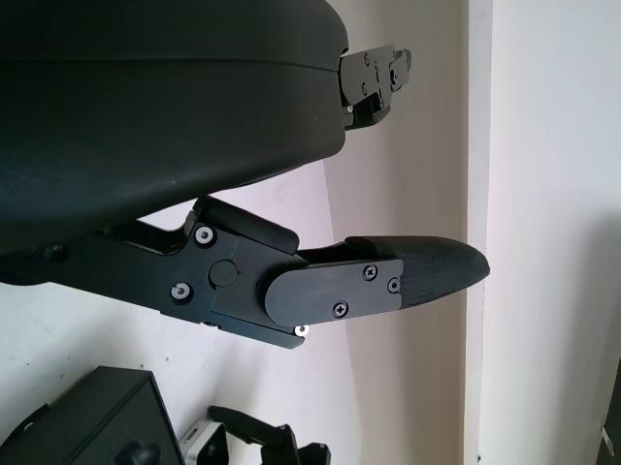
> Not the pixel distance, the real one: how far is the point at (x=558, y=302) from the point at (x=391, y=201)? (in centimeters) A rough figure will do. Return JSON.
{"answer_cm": 28}
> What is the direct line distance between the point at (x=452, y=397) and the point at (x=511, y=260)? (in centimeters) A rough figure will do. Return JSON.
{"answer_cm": 26}
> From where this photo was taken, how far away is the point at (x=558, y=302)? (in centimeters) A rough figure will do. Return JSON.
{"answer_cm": 53}
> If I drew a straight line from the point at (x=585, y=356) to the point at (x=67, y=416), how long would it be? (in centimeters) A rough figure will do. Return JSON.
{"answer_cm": 66}
